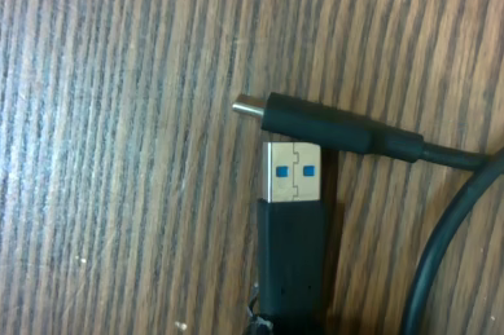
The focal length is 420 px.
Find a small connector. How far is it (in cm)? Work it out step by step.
Position in the image: (292, 167)
Opposite edges: (292, 142), (292, 201)
Size in pixels = 201 - 142 = 59 px
Actual size ~ 1.3 cm
Distance = focal length * actual size / size in pixels = 420 * 1.3 / 59 = 9.3 cm
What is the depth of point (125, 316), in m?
0.099
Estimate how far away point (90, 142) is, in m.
0.096
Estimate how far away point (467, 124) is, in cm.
9.9
